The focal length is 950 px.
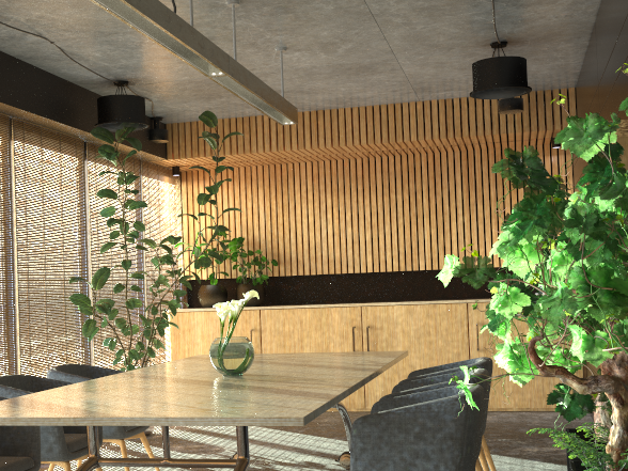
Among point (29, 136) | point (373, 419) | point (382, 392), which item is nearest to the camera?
point (373, 419)

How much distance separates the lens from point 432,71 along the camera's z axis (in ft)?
30.0

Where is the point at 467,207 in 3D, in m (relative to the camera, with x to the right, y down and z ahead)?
(1.84, -0.33, 11.58)

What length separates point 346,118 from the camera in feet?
35.4

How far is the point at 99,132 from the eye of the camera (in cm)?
873

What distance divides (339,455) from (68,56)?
13.5 ft

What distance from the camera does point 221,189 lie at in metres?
12.3

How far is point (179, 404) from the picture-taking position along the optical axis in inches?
180

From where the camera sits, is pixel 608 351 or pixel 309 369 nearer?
pixel 608 351

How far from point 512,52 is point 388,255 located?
3771 millimetres

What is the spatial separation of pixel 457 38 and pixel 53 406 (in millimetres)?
4862

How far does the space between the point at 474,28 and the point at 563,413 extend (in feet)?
16.1

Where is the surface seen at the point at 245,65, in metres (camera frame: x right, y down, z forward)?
(-0.62, -1.53, 8.55)

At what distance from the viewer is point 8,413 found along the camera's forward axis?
4404 millimetres

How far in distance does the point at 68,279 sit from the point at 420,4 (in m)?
4.33

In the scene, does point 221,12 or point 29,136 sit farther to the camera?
point 29,136

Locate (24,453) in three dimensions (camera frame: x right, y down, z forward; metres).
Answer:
(-1.78, 1.34, 5.68)

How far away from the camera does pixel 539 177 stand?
89.9 inches

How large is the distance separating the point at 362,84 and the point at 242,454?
5.58 metres

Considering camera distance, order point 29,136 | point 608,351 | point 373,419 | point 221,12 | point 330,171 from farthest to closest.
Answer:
point 330,171
point 29,136
point 221,12
point 373,419
point 608,351

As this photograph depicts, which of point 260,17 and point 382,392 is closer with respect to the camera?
point 260,17

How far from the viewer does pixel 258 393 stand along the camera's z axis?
16.3ft

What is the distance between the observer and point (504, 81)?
798 cm
